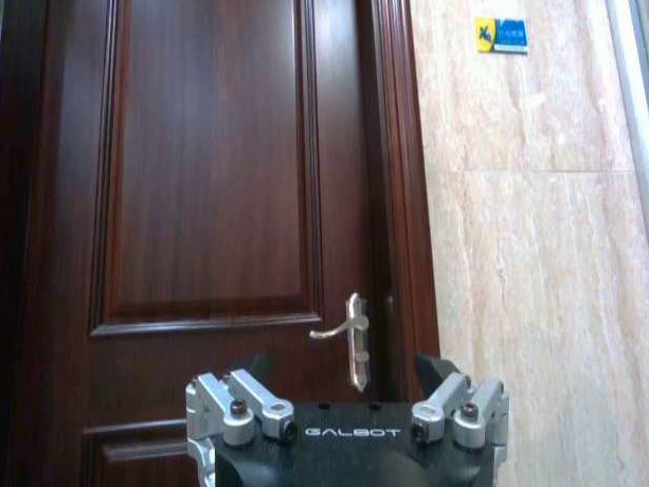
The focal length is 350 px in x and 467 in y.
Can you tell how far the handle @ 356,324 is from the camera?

Approximately 26.6 inches.

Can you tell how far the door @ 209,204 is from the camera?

Approximately 27.7 inches.

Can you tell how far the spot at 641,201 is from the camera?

Approximately 28.6 inches.

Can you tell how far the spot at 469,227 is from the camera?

Approximately 26.3 inches.

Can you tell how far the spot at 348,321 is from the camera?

Approximately 26.0 inches.

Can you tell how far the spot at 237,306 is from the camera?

Approximately 26.6 inches.

